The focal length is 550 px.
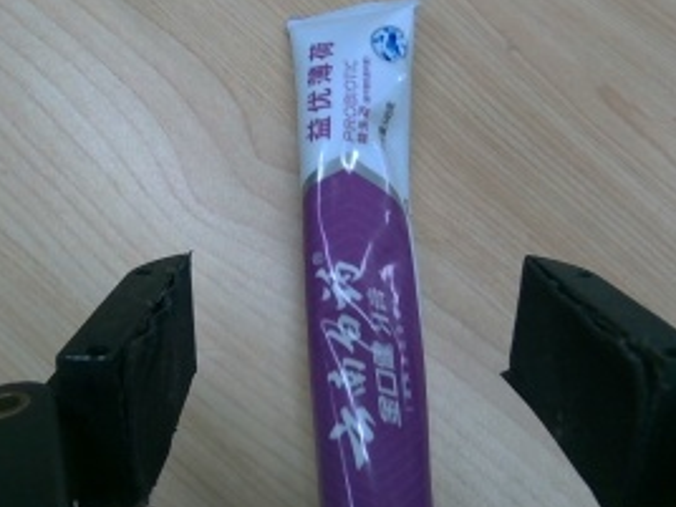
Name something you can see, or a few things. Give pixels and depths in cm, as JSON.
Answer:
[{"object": "toothpaste tube", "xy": [361, 296], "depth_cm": 15.2}]

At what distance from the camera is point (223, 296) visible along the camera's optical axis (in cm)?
17.0

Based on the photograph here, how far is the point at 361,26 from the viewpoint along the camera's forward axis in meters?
0.179

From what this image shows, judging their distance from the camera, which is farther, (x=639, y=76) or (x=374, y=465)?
(x=639, y=76)

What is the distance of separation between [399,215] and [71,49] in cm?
12.7

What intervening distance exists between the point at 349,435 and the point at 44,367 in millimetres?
92

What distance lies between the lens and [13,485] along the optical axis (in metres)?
0.052

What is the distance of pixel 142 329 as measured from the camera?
0.074 meters

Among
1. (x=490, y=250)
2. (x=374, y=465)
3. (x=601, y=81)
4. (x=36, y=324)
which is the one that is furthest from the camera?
(x=601, y=81)

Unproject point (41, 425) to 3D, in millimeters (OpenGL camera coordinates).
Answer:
(-34, -20, -60)

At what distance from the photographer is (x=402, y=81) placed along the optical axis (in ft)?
0.581

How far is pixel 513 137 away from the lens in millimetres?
198

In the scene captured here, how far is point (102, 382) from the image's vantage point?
65 millimetres

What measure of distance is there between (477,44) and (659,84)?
70 mm

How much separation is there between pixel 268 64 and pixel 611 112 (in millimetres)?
126

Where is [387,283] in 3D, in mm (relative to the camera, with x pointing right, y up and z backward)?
(14, -9, -156)

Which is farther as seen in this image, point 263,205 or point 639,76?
point 639,76

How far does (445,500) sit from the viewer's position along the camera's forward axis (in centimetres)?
16.4
